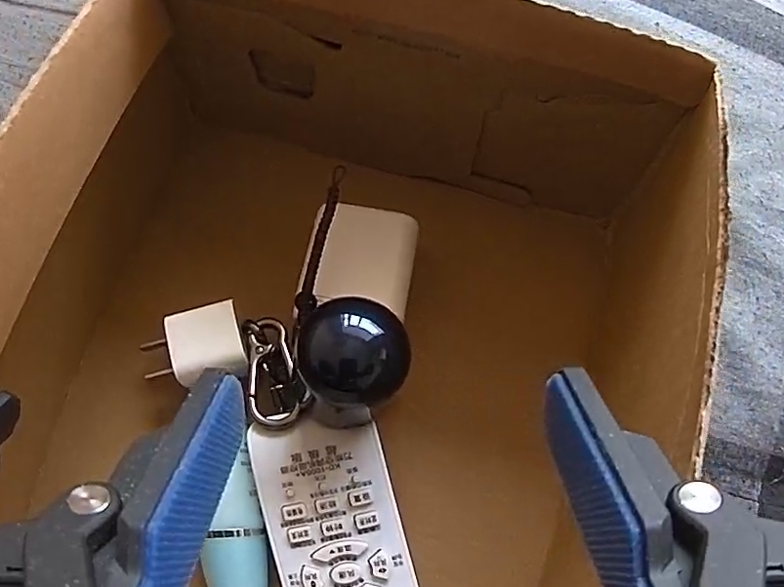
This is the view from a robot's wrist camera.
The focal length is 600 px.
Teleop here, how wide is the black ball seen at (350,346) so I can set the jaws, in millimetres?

It measures about 36 mm.

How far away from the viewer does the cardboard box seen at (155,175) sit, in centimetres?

About 26.2 cm from the camera.

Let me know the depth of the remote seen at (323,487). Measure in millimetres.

Maybe 196 mm.

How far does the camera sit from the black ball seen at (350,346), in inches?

Approximately 7.2 in.

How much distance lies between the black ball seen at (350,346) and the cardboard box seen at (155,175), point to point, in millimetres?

Straight line: 138 mm.

